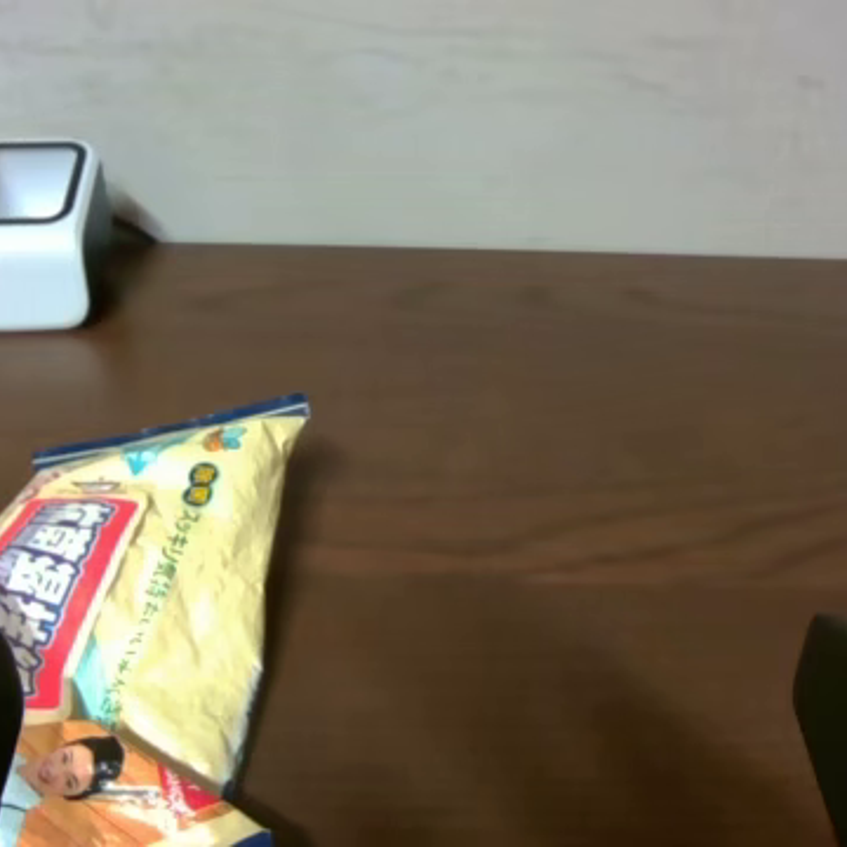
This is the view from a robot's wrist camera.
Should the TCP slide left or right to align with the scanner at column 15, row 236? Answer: Left.
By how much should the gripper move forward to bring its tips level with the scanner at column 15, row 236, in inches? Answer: Approximately 14.5 inches.
